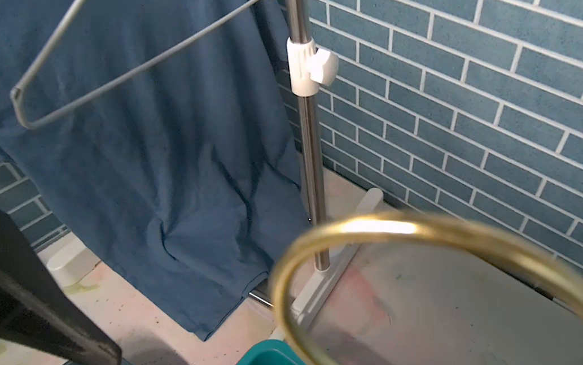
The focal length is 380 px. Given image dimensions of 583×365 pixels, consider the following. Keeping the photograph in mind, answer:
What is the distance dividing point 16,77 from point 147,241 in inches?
10.94

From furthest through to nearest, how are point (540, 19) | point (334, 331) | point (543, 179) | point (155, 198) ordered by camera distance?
point (155, 198)
point (334, 331)
point (543, 179)
point (540, 19)

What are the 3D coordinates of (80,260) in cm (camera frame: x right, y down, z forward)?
(-32.1, 11.5, 71.3)

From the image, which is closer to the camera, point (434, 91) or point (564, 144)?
point (564, 144)

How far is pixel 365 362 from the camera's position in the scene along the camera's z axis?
22.07 inches

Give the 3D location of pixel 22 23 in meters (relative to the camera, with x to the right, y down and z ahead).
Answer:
(-0.279, -0.162, 0.491)

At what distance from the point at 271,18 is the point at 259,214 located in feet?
1.010

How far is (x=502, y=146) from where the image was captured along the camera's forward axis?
50.7 cm

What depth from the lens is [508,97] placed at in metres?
0.459

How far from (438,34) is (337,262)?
36.7 centimetres

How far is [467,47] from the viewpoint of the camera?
18.35 inches

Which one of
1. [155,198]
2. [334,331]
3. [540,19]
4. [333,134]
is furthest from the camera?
[333,134]

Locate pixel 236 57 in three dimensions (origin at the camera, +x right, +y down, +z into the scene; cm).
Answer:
(-7.7, -18.0, 61.9)

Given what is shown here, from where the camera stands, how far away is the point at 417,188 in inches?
27.04

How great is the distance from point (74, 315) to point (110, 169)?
44.8 cm

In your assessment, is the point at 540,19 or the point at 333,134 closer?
the point at 540,19

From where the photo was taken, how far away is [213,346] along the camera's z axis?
614 millimetres

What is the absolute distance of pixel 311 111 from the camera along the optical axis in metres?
0.401

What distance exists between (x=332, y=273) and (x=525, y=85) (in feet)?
1.288

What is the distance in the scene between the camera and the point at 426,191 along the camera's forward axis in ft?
2.217

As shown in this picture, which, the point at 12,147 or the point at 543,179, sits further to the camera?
the point at 12,147

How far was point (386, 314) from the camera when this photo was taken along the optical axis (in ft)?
1.980

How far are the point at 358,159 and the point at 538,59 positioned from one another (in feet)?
1.340
